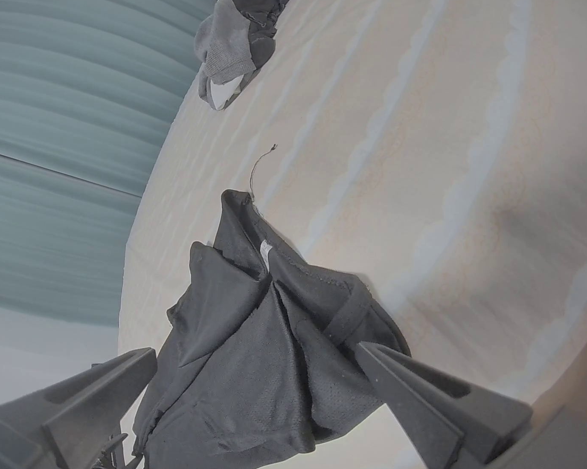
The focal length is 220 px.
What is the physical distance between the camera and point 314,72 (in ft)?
0.716

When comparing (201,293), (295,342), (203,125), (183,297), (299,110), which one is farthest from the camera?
(203,125)

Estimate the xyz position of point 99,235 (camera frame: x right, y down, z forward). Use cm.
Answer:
(-155.4, 0.1, 136.8)

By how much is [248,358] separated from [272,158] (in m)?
0.196

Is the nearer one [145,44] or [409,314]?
[409,314]

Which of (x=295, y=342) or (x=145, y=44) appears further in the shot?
(x=145, y=44)

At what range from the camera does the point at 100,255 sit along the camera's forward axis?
145.7 centimetres

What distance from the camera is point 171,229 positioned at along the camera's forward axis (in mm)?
445

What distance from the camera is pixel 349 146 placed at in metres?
0.166

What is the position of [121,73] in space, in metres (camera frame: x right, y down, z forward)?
(-1.022, -1.041, 0.930)

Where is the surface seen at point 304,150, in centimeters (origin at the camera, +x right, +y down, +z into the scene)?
(1.2, -7.8, 20.2)

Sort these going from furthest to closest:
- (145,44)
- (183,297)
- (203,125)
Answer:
(145,44)
(203,125)
(183,297)

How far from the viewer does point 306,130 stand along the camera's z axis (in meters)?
0.205

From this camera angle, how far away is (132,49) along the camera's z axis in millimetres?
892

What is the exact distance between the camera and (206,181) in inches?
14.00

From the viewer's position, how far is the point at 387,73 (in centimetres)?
15.2

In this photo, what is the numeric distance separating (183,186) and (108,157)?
1.283m

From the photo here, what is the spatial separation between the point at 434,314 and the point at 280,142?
0.205m

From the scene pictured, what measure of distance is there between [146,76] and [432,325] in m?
1.722

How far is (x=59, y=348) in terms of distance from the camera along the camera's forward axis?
1221 mm

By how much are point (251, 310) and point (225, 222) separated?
0.352ft

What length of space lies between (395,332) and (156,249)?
0.576 m

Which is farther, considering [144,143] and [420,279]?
[144,143]
